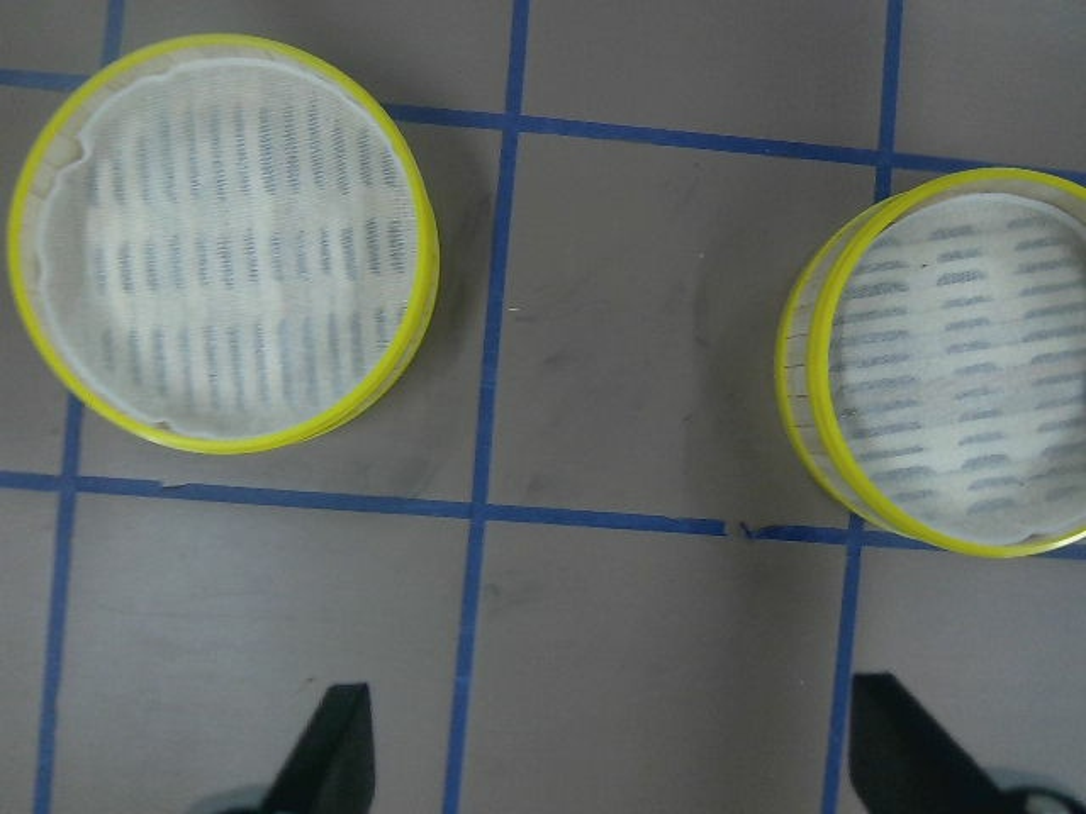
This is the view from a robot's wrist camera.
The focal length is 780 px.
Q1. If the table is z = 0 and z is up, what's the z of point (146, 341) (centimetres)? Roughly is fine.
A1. 3

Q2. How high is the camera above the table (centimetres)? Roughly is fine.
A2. 48

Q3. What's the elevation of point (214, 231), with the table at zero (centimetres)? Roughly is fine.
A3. 2

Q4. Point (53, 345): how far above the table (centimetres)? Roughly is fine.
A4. 5

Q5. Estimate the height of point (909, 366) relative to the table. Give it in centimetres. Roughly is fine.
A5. 2

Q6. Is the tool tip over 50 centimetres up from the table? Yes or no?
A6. no

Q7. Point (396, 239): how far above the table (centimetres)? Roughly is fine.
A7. 3

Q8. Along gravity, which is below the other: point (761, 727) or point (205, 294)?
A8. point (761, 727)

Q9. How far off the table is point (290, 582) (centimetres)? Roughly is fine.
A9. 0

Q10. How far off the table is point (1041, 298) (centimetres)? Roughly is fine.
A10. 2

